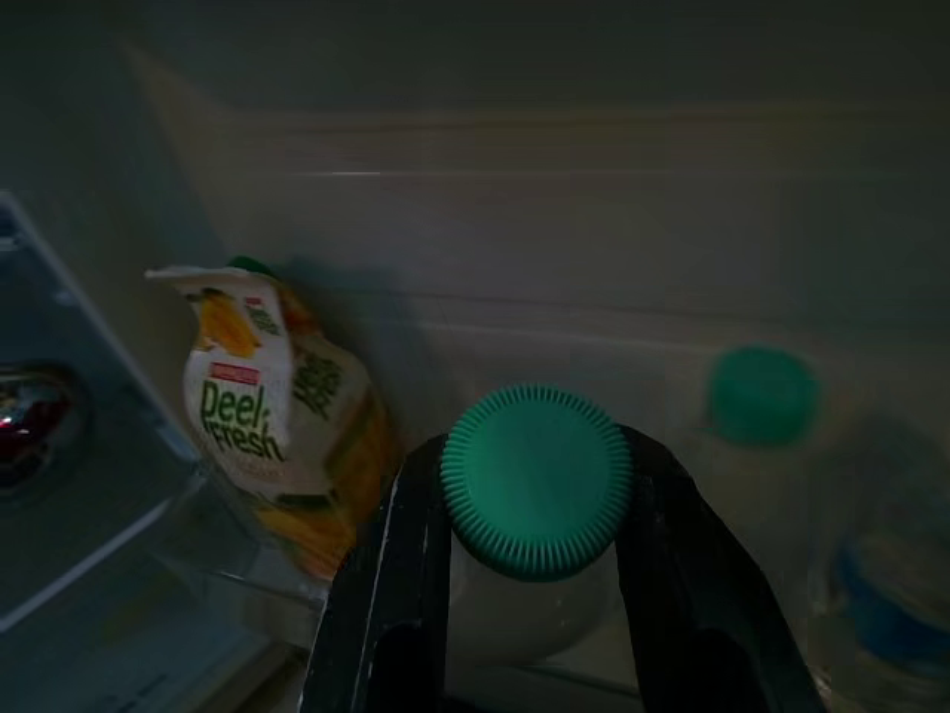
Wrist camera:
Q1. Should the photographer's focus distance for the Deli Fresh juice pouch @ (285, 409) be set nearer or farther compared with that for the green cap @ (536, 459)?
A1. farther

Q2. If the Deli Fresh juice pouch @ (285, 409) and the green cap @ (536, 459) traded places, would the Deli Fresh juice pouch @ (285, 409) then be on the right or left of the green cap @ (536, 459) in the photo?
A2. right

Q3. If the Deli Fresh juice pouch @ (285, 409) is towed to the right on screen, is it being pulled toward the green cap @ (536, 459)?
A3. yes

